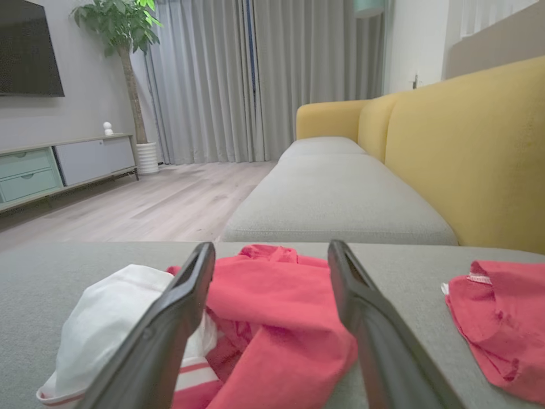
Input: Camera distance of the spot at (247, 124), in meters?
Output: Approx. 3.801 m
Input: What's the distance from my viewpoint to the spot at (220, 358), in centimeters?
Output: Approx. 21.8 cm
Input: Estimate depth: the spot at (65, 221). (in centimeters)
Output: Approx. 188.6 cm
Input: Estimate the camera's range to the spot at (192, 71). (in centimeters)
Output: Approx. 372.9 cm
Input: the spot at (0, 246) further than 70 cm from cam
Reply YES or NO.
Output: YES
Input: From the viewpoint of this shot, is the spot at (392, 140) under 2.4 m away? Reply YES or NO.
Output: YES
